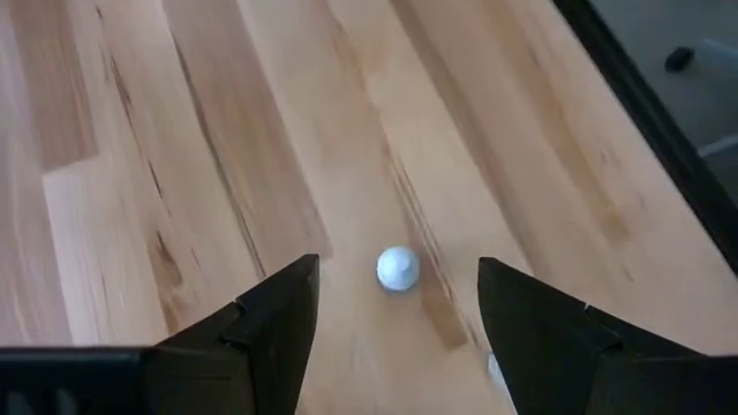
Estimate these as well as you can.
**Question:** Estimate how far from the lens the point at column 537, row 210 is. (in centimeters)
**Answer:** 19.5

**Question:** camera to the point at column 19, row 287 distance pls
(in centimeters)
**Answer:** 18.5

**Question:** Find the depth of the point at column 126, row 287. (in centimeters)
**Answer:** 18.5

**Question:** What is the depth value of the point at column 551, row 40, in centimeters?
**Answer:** 22.4

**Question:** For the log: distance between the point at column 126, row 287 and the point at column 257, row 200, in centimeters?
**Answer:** 7.8

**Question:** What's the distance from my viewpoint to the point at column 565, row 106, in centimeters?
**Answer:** 21.2

